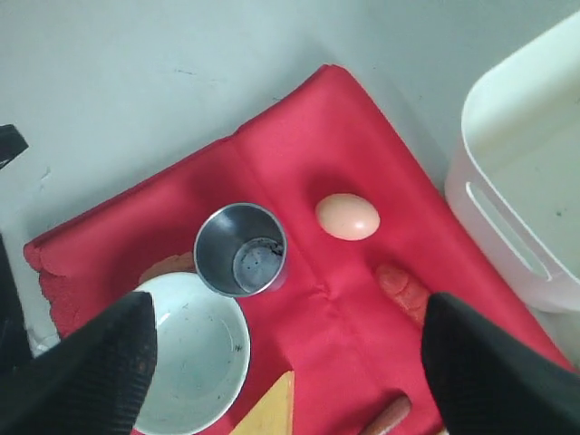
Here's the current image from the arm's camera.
1. Toward which side of the picture must the cup @ <240, 248> be pushed to come into line with the gripper?
right
2. If the yellow cheese wedge @ <268, 417> were slid to the cup @ <240, 248>, which way would it move in the image, down or up?
up
3. Would the gripper be moving toward the yellow cheese wedge @ <268, 417> if it traveled left? Yes or no?
yes
